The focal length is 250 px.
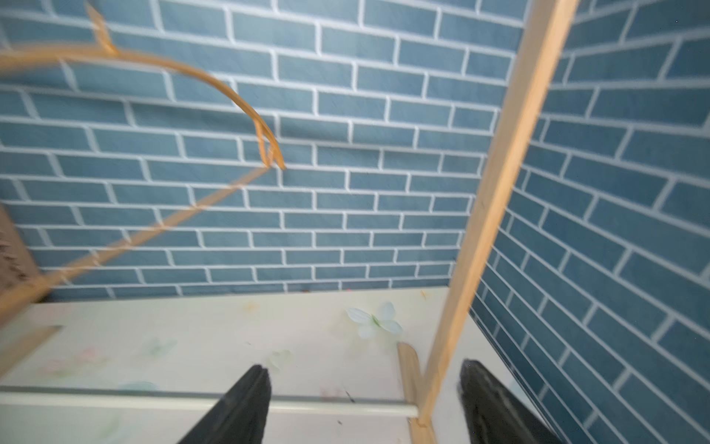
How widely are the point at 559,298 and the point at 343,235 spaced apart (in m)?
0.40

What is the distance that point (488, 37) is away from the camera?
1.413ft

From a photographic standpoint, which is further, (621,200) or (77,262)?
(77,262)

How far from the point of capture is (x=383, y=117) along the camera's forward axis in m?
0.45

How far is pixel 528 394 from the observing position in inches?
18.18

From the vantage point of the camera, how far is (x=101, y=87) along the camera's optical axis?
0.37 m

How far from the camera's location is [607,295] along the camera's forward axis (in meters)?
0.34

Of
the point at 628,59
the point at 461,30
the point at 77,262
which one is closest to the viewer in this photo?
the point at 628,59

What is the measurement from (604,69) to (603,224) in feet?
0.67

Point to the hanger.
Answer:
[215, 83]

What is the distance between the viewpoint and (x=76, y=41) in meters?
0.34

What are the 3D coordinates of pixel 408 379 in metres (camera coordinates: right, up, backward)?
(0.079, -0.218, -0.393)

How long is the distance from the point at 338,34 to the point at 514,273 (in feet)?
1.67

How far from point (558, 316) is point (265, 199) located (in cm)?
54.4

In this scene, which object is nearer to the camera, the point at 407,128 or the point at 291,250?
the point at 407,128

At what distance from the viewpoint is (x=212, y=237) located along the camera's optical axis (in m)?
0.50

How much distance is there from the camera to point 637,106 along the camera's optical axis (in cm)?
31.3

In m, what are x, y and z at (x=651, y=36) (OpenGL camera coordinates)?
(0.355, 0.221, -0.302)
